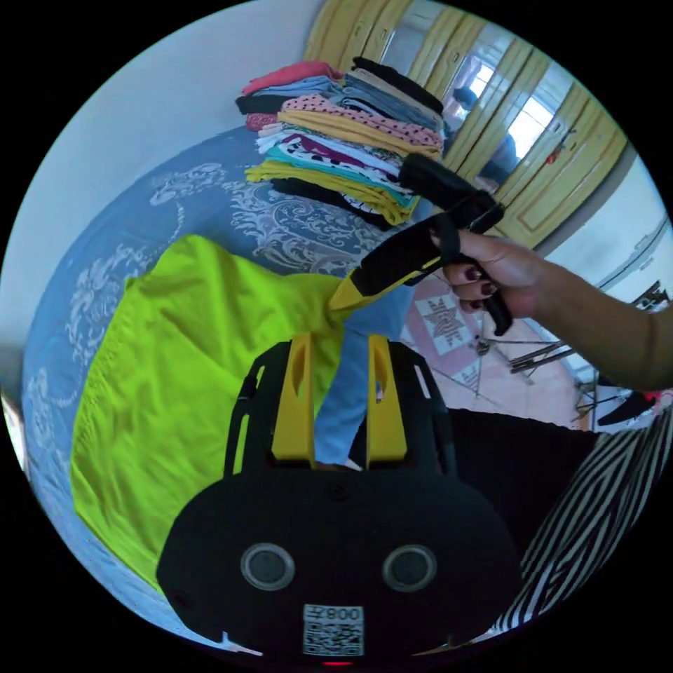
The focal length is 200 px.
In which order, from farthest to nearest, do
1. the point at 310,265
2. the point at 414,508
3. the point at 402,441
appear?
the point at 310,265 → the point at 402,441 → the point at 414,508

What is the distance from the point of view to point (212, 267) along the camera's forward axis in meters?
0.199

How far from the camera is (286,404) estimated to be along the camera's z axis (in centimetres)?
7.8

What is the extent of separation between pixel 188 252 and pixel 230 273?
85mm

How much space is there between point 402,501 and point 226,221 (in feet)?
1.420

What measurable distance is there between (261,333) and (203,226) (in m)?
0.287

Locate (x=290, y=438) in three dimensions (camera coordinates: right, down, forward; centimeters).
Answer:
(-1.8, 3.5, 6.6)

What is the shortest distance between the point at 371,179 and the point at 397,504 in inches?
16.84

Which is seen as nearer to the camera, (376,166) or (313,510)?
(313,510)

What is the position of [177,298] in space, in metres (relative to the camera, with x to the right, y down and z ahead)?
(-0.194, -0.051, 0.184)

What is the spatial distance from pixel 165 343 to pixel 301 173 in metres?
0.395

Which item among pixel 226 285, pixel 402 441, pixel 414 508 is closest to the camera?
pixel 414 508

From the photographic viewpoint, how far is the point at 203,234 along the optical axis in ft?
0.892

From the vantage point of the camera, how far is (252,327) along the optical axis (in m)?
0.193

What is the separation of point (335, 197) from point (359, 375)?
13.66 inches

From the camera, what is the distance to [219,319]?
188 millimetres

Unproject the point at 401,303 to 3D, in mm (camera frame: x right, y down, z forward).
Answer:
(100, -63, 306)

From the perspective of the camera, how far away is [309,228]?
0.316 m

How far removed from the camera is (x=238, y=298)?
19.9cm

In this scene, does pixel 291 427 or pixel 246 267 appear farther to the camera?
pixel 246 267

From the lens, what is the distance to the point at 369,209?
32.6 centimetres

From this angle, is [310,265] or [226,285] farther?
[310,265]

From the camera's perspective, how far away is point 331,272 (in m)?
0.290
